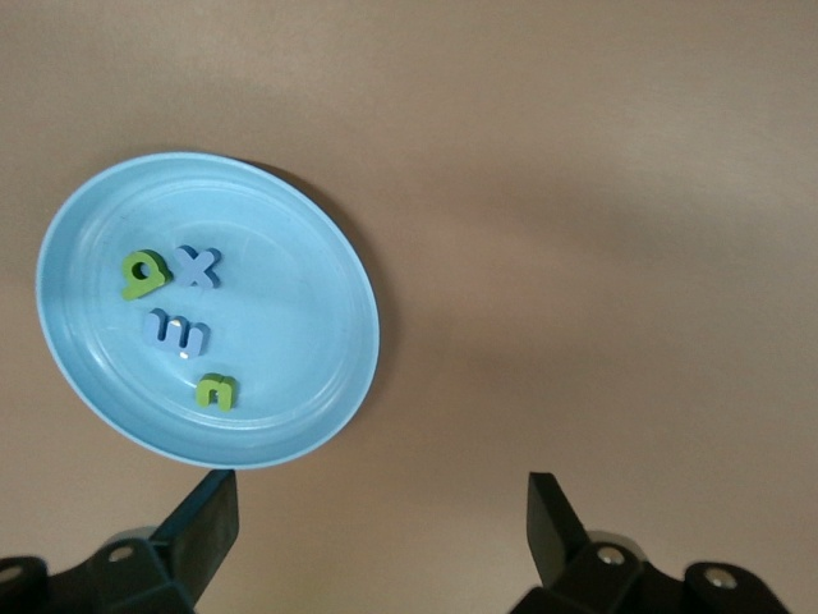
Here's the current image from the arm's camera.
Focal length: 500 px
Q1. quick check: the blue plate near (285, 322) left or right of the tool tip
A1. left

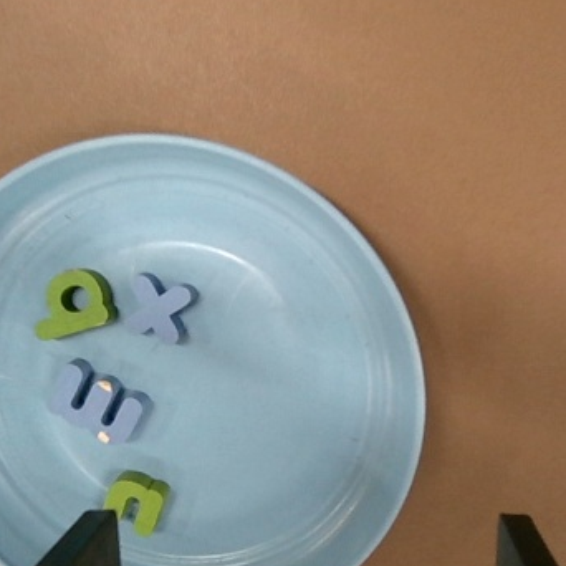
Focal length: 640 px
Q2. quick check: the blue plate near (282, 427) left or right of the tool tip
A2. left

